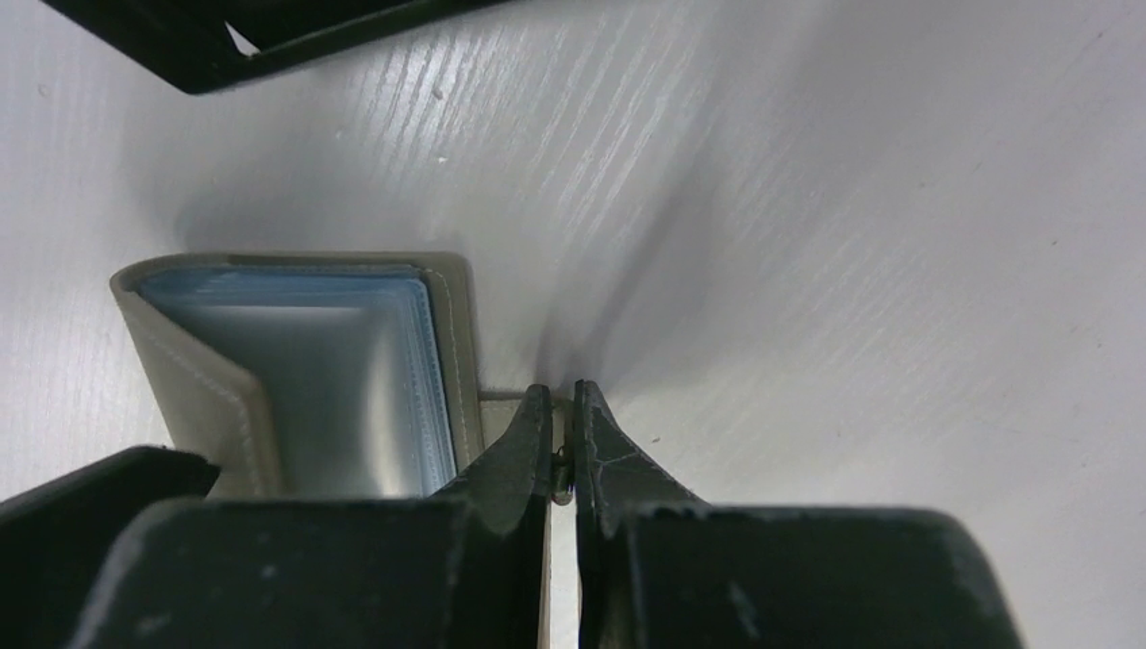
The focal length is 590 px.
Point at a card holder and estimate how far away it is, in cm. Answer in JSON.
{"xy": [304, 350], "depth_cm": 13.9}
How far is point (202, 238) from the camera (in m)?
0.141
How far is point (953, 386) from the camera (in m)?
0.142
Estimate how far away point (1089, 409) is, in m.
0.142
